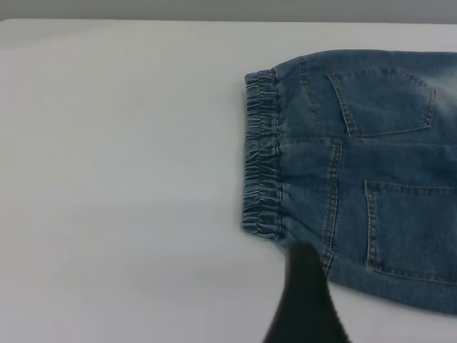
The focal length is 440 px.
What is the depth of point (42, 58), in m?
0.642
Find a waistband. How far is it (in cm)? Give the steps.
Location: (261, 153)
Endpoints: (244, 154), (279, 155)
Span in pixels = √((279 − 244)² + (155 − 154)²) = 35 px
Actual span ≈ 4.1 cm
Distance = focal length × actual span / span in pixels = 440 × 4.1 / 35 = 51.5 cm
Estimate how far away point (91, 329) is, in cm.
41.5
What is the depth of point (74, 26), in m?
0.690
